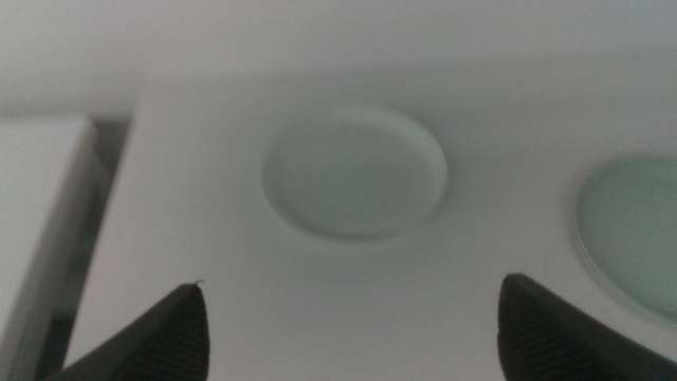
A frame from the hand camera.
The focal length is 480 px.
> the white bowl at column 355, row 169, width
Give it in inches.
7.2 in
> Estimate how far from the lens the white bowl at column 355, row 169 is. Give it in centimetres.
48.8 cm
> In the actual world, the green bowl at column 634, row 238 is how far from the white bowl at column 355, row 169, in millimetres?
260 mm
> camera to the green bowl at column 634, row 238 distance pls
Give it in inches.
16.7 in
